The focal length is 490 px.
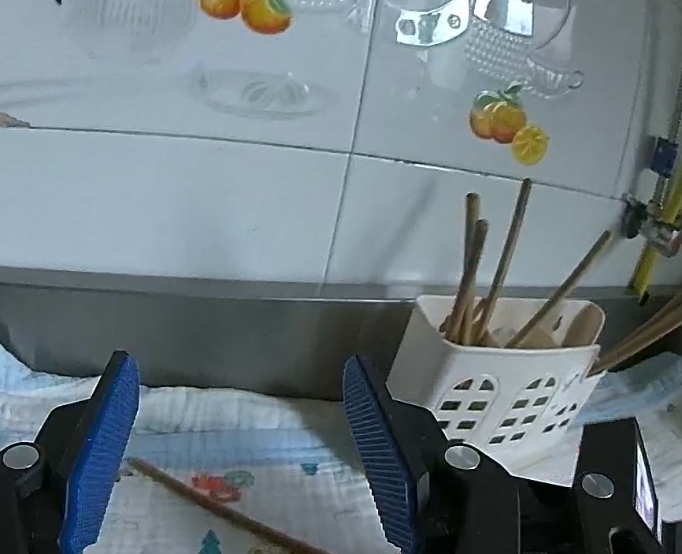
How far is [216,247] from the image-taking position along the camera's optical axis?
0.354 meters

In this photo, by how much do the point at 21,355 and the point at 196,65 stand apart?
0.842ft

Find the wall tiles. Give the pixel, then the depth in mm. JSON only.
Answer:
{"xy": [157, 169], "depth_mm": 311}

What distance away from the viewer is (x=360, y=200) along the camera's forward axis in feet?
1.238

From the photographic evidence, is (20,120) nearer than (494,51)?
Yes

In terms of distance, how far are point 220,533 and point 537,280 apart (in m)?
0.391

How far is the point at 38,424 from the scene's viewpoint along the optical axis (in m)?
0.303

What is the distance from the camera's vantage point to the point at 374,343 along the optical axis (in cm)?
41.3

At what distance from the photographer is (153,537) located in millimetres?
263

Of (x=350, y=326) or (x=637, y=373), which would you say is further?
(x=637, y=373)

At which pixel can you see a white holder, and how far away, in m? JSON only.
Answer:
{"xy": [513, 384], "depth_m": 0.321}

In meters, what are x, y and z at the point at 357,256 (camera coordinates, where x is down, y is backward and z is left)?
(-0.017, -0.400, -0.013)

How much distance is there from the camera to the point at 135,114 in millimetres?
288

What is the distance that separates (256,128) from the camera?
1.059 feet

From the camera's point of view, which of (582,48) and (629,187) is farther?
(629,187)

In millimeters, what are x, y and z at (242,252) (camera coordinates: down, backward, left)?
(-18, -363, 75)

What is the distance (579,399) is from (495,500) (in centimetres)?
36.2

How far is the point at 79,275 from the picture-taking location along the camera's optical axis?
32.0 centimetres

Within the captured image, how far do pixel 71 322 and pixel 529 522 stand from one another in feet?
1.105
